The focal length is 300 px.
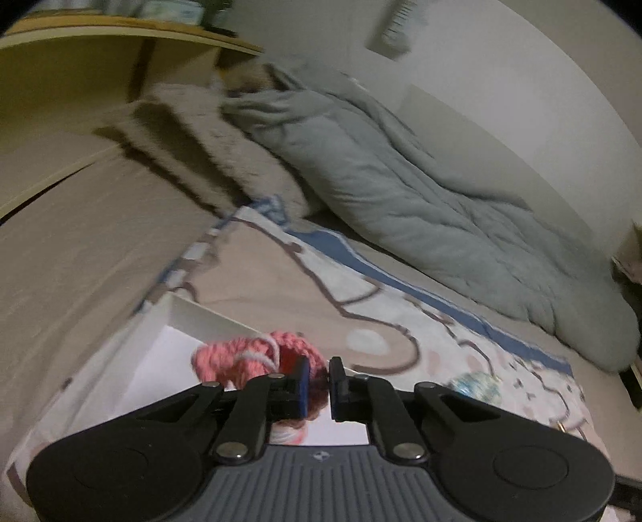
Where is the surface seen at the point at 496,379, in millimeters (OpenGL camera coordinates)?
(318, -156, -460)

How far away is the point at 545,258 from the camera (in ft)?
2.703

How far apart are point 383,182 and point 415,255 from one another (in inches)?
6.97

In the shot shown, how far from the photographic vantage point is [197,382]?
26.3cm

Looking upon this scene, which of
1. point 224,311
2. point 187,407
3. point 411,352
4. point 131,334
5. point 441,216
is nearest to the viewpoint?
point 187,407

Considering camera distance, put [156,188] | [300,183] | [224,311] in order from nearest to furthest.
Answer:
[224,311]
[156,188]
[300,183]

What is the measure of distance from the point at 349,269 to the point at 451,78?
91.2 cm

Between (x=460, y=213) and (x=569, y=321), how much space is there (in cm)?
51.3

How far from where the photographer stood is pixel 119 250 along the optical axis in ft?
1.131

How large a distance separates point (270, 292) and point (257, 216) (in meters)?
0.135

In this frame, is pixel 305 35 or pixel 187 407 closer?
pixel 187 407

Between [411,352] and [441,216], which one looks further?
[441,216]

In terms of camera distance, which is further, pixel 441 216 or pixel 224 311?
pixel 441 216

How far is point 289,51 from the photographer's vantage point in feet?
2.721

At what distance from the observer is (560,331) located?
73.1 cm

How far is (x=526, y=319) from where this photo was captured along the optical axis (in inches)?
28.30

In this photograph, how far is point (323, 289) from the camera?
44.9cm

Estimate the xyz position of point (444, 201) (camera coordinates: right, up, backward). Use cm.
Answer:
(35.5, 26.3, -77.9)

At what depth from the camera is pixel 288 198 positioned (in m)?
0.553

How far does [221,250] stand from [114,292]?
154mm

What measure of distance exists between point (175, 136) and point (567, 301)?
1.158 meters

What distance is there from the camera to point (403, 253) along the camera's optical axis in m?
0.646

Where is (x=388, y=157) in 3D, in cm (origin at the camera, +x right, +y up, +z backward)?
(17.3, 34.6, -69.4)
